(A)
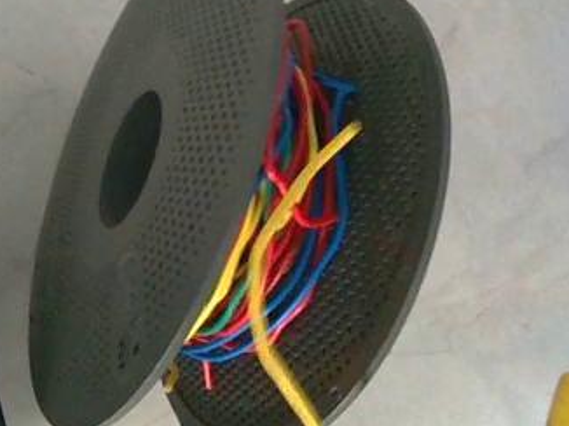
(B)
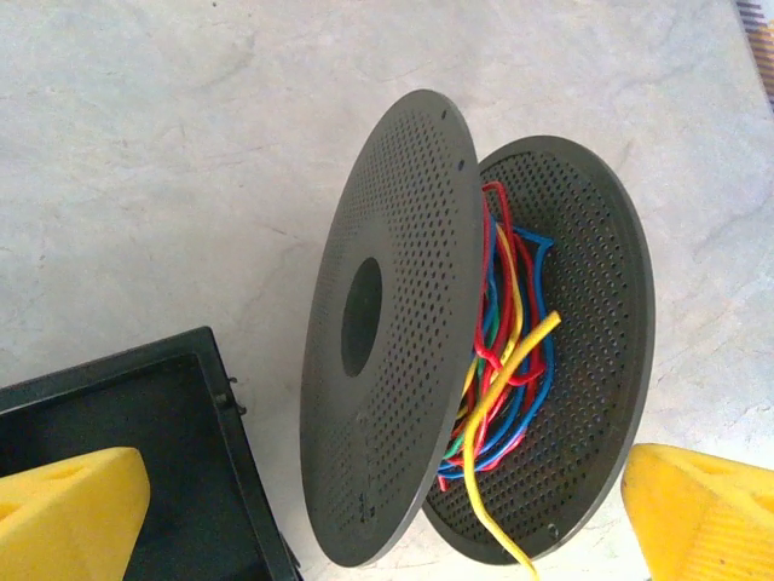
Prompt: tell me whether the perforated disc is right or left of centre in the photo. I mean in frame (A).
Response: left

